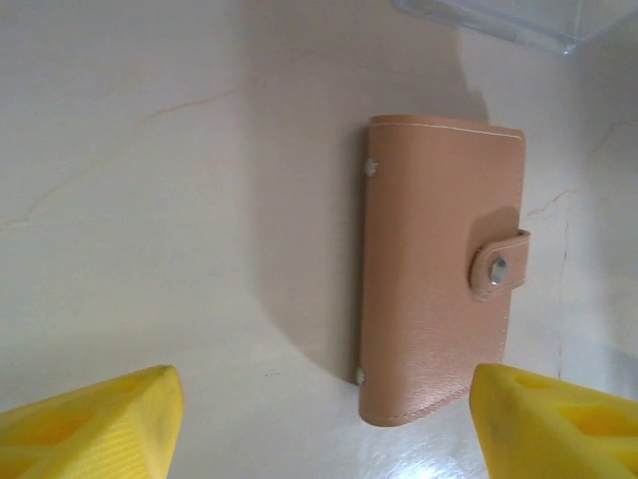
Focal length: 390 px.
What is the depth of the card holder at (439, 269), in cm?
14.2
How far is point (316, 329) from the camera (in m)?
0.137
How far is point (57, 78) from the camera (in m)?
0.091
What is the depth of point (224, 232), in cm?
11.6
